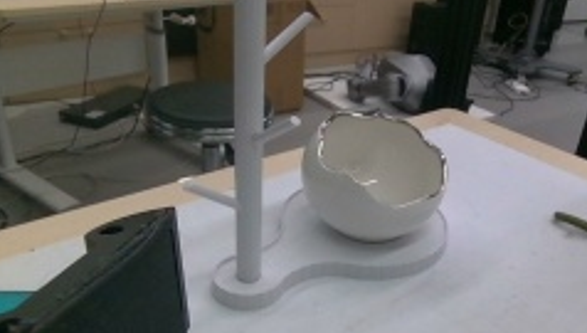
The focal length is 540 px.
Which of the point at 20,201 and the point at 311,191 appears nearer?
the point at 311,191

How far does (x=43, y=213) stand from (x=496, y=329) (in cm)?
161.8

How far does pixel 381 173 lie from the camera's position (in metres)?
0.53

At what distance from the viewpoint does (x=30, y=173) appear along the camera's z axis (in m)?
1.85

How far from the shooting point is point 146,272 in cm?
8.1

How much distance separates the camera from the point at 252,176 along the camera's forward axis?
1.327 ft

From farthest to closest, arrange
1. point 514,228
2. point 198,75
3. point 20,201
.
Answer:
point 198,75 > point 20,201 > point 514,228

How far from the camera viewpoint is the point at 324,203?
474mm

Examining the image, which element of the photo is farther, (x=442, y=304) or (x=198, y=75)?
(x=198, y=75)

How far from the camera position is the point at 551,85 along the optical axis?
3.53 meters

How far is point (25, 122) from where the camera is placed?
2409mm

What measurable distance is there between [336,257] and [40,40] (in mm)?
1918

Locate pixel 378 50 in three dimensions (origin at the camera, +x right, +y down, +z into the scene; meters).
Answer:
(0.578, -0.774, 3.593)

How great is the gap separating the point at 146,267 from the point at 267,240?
0.42 meters

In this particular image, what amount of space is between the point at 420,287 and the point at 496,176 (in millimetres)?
277

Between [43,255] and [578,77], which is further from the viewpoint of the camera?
[578,77]

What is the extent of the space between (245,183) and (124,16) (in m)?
1.96

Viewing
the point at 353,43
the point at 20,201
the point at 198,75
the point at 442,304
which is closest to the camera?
the point at 442,304

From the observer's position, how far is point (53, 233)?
0.53m

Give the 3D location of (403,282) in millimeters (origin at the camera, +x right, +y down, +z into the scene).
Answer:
(99, 104, 468)

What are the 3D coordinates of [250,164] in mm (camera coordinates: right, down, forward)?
(-29, -1, 398)

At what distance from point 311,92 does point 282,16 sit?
0.51 m

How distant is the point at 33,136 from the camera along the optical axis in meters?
2.29
